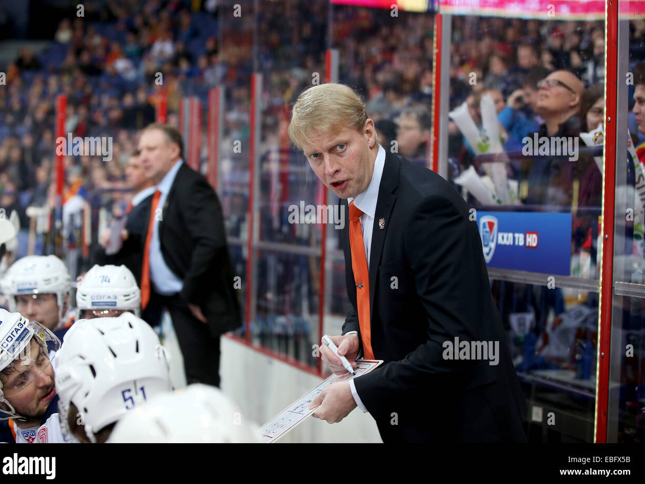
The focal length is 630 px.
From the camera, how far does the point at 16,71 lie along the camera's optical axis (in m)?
12.9

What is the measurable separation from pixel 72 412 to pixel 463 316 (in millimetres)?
1002

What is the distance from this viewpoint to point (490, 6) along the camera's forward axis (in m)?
3.25

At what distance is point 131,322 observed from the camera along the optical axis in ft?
5.53

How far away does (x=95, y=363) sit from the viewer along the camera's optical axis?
1.51 metres

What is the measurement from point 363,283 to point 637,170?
1.06 metres

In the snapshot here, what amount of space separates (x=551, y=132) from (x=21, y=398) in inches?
93.1

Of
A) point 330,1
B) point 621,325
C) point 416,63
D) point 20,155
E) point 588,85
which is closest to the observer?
point 621,325

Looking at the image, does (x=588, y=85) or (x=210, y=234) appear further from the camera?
(x=210, y=234)

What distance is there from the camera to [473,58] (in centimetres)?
330

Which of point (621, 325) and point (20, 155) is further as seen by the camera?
point (20, 155)

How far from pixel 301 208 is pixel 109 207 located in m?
1.93

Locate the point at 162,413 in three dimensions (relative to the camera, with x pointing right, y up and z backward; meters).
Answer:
(-0.30, -0.32, -1.19)

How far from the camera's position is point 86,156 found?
8.88 meters

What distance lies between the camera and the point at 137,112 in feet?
25.6

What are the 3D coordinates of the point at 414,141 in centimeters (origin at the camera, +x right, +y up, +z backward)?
(56, 62, -390)

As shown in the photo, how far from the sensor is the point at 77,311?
3111mm

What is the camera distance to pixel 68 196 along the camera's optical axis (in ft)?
22.6

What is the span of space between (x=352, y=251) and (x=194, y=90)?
9287 millimetres

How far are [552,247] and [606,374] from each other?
2.07ft

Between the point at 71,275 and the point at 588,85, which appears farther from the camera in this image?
the point at 71,275

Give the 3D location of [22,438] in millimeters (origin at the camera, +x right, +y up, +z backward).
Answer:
(-949, -620, -1995)
